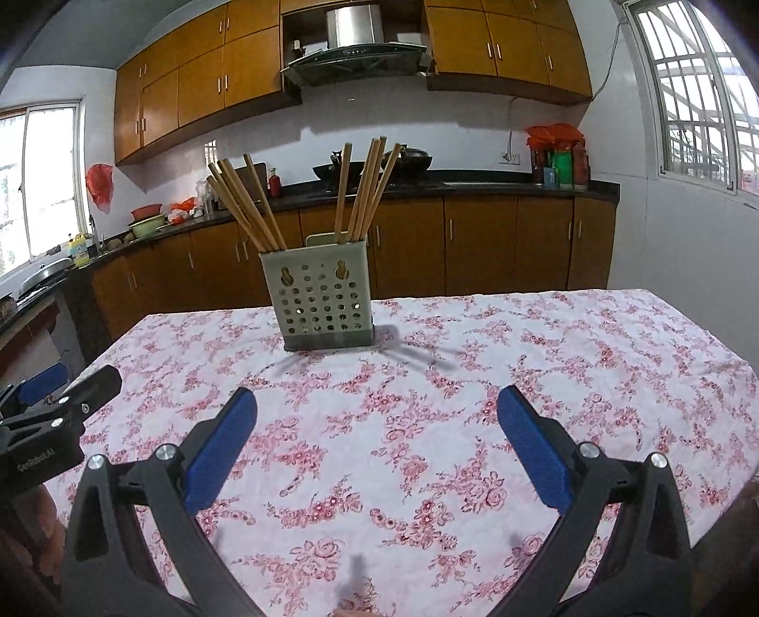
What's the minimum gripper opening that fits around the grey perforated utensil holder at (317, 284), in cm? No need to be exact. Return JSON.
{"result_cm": 13}
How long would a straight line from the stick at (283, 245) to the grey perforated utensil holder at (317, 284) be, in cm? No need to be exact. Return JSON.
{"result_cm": 6}
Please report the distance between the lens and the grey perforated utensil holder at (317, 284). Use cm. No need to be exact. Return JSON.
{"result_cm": 35}
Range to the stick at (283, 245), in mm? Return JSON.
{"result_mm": 332}
